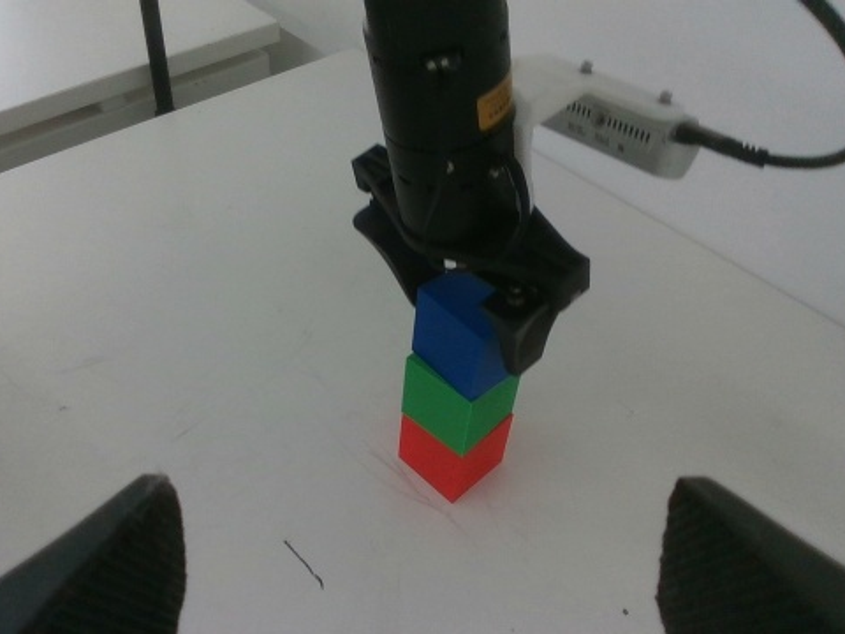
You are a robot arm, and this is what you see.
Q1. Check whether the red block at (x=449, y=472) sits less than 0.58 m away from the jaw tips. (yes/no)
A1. Yes

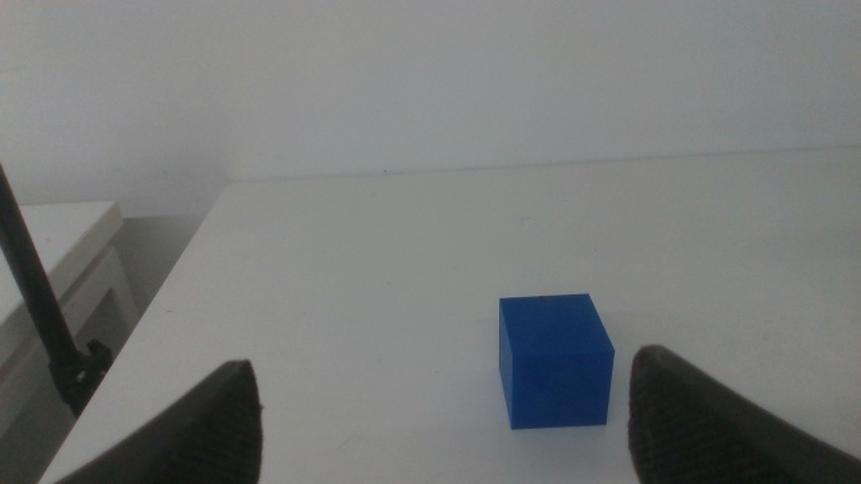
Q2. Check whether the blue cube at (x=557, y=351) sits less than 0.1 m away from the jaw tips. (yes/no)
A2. No

